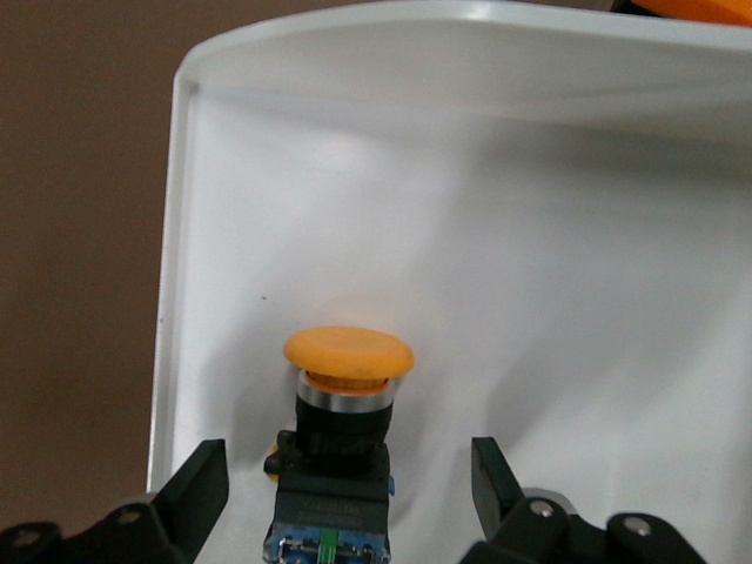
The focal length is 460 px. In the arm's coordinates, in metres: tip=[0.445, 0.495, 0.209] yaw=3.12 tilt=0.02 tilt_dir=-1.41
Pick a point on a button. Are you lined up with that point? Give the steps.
Button: at (342, 422)
Spot straight below the gripper: (348, 449)
Offset right in the picture ≈ 0.001 m
Offset up in the picture ≈ 0.023 m
Picture right, in the arm's axes = (cos(yaw), sin(yaw)) = (cos(3.12), sin(3.12)) = (-1.000, 0.022)
Picture up, in the arm's axes = (-sin(yaw), cos(yaw)) = (-0.022, -1.000)
Move = offset right · picture right + offset up · picture up = 0.001 · (-1.000, 0.022) + 0.023 · (-0.022, -1.000) = (-0.002, -0.023) m
Goal = tip + move = (0.445, 0.495) + (-0.002, -0.023) = (0.443, 0.472) m
Length of the move = √((-0.002)² + (-0.023)²) = 0.023 m
Lined up (within 0.02 m)? 0.023 ≥ 0.02, so no
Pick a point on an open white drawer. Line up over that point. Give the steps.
Open white drawer: at (494, 235)
Spot straight below the gripper: (348, 449)
Offset right in the picture ≈ 0.050 m
Offset up in the picture ≈ 0.076 m
Picture right, in the arm's axes = (cos(yaw), sin(yaw)) = (cos(3.12), sin(3.12)) = (-1.000, 0.022)
Picture up, in the arm's axes = (-sin(yaw), cos(yaw)) = (-0.022, -1.000)
Move = offset right · picture right + offset up · picture up = 0.050 · (-1.000, 0.022) + 0.076 · (-0.022, -1.000) = (-0.052, -0.075) m
Goal = tip + move = (0.445, 0.495) + (-0.052, -0.075) = (0.393, 0.420) m
Length of the move = √((-0.052)² + (-0.075)²) = 0.091 m
Lined up before moving (within 0.02 m)? 0.091 ≥ 0.02, so no
